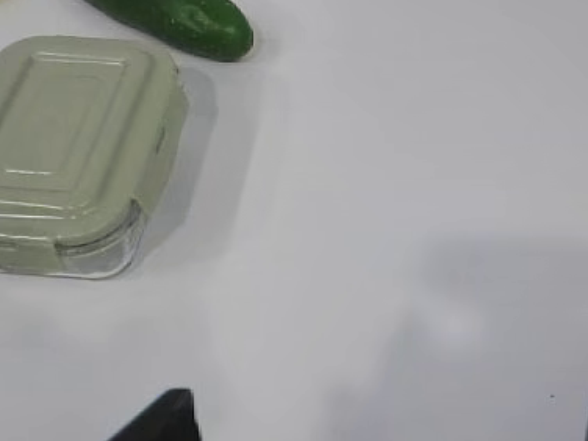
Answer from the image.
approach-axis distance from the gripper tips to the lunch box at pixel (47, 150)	27.7 centimeters
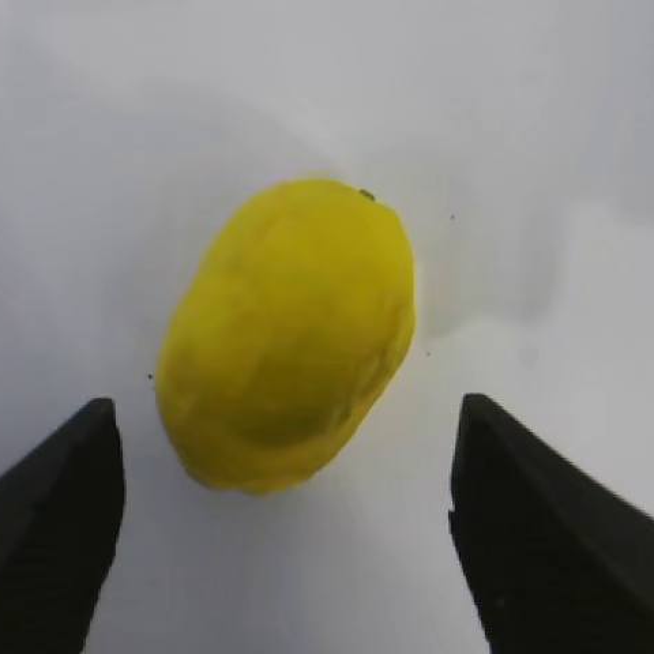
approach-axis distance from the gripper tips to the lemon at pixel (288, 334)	1.0 centimeters
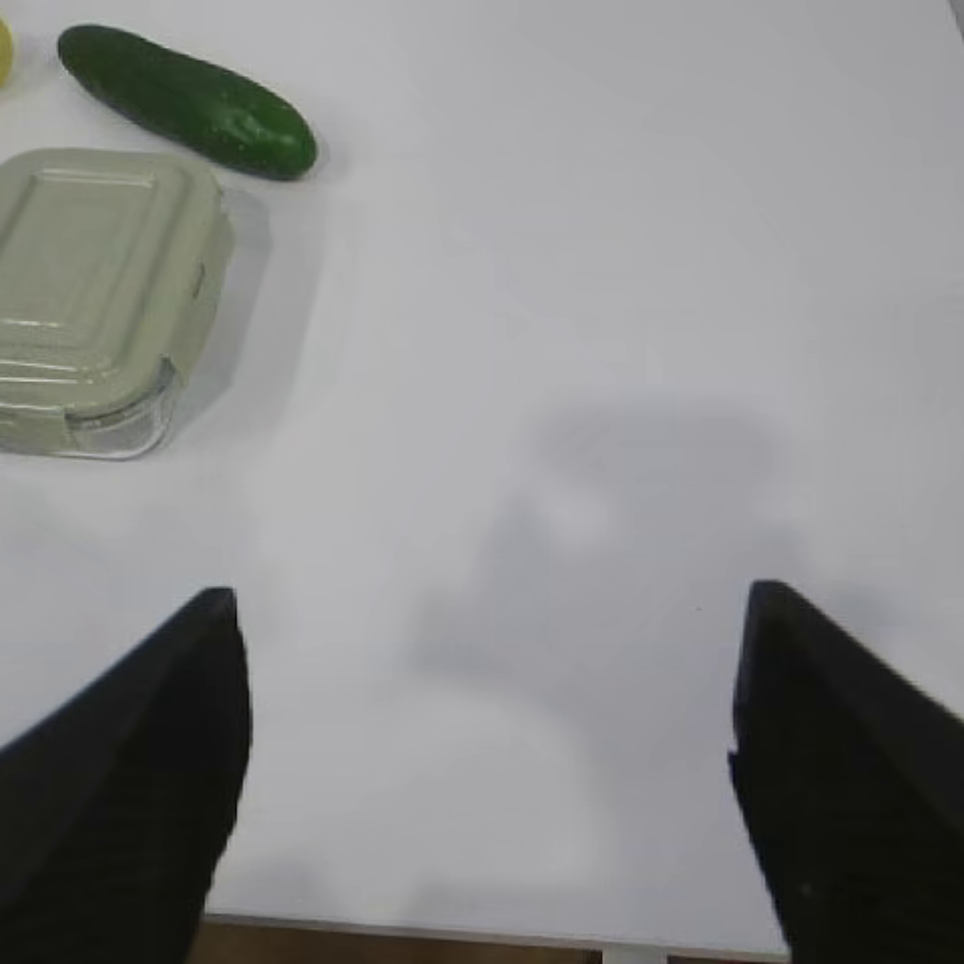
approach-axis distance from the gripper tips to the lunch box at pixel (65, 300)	27.6 centimeters
